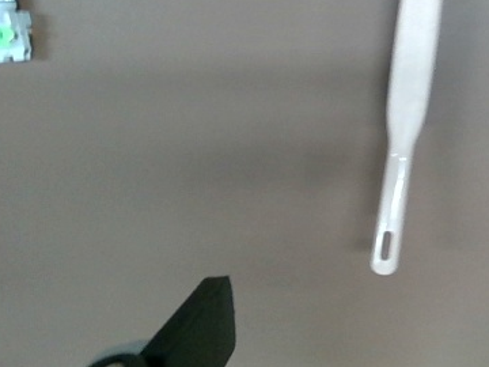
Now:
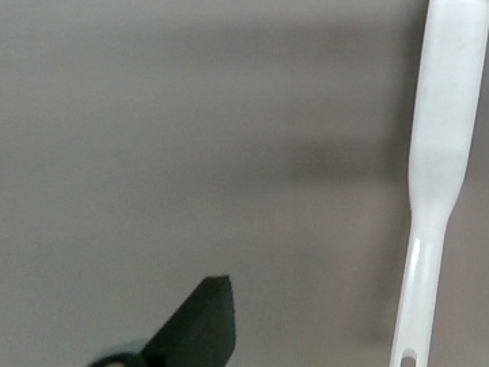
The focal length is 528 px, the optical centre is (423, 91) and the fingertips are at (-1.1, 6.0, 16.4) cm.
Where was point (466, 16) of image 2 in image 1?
[426, 7]
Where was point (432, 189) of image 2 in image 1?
[404, 120]
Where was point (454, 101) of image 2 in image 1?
[418, 62]
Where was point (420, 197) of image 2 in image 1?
[395, 125]
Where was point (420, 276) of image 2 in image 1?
[395, 180]
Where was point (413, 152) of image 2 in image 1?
[390, 96]
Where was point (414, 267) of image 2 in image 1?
[392, 172]
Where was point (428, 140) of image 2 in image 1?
[401, 88]
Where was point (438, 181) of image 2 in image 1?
[408, 115]
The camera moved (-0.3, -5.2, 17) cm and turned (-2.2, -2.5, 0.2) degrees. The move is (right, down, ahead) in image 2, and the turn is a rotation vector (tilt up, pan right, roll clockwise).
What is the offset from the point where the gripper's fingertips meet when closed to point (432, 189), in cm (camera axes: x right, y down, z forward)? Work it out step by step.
Same point in image 1: (404, 120)
Lens distortion: small
Corrected for the turn = (404, 120) rotated by (2.2, 2.5, -0.2) degrees = (427, 100)
Disparity in y = 100 - 189 = -89 px
Pixels from centre = 100 - 91 = 9 px
Depth = (focal length * move down - pixels from centre * move ahead) / disparity = (528 * (-5.2) - 9 * 17) / (-89) = (-2745.6 - 153) / (-89) = -2898.6 / (-89) = 32.6 cm
Right of the camera = (x - centre x) * depth / focal length = (432 - 423) * 32.6 / 528 = 0.6 cm
Down from the camera = (y - centre y) * depth / focal length = (189 - 91) * 32.6 / 528 = 6.1 cm
Offset = (right, down, depth) - fingertips = (0.6, 6.1, 32.6) - (-1.1, 6.0, 16.4) = (1.7, 0.1, 16.2) cm
Between the fingers? no
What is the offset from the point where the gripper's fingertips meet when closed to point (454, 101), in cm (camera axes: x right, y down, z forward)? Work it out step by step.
Same point in image 1: (418, 62)
Lens distortion: small
Corrected for the turn = (418, 62) rotated by (2.2, 2.5, -0.2) degrees = (441, 42)
Disparity in y = 42 - 101 = -59 px
Pixels from centre = 42 - 91 = -49 px
Depth = (focal length * move down - pixels from centre * move ahead) / disparity = (528 * (-5.2) - (-49) * 17) / (-59) = (-2745.6 - (-833)) / (-59) = -1912.6 / (-59) = 32.4 cm
Right of the camera = (x - centre x) * depth / focal length = (454 - 423) * 32.4 / 528 = 1.9 cm
Down from the camera = (y - centre y) * depth / focal length = (101 - 91) * 32.4 / 528 = 0.6 cm
Offset = (right, down, depth) - fingertips = (1.9, 0.6, 32.4) - (-1.1, 6.0, 16.4) = (3.0, -5.4, 16.0) cm
Between the fingers? no
